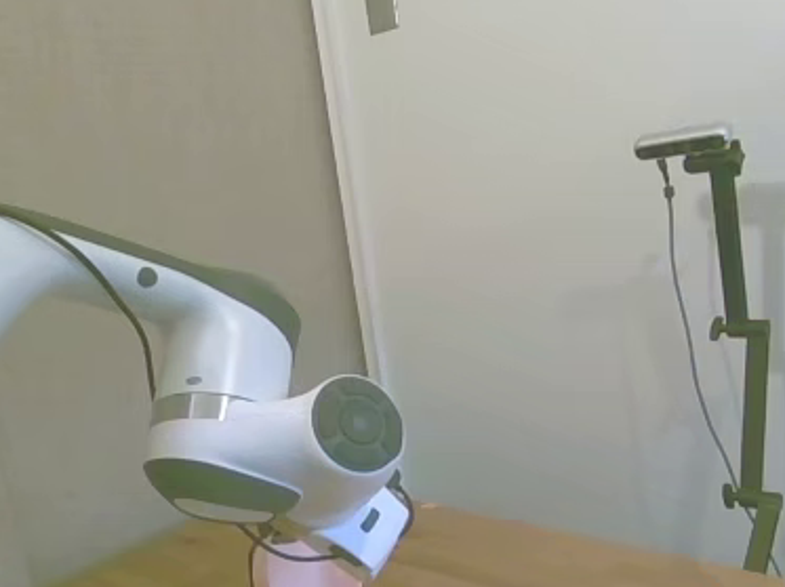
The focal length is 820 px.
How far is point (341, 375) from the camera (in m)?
0.569
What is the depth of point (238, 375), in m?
0.577
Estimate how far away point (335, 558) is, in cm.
75.2
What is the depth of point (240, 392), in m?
0.573
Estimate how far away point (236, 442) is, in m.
0.552
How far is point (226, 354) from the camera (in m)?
0.580
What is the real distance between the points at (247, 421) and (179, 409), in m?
0.049
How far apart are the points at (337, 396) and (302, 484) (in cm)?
6.9
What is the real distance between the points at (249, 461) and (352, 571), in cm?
23.6
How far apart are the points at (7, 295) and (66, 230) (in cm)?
6.9
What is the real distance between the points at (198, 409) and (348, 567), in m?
0.257
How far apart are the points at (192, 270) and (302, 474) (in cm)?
16.6
